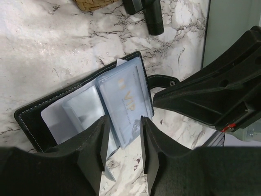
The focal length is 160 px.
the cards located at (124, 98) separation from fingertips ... 4.3 centimeters
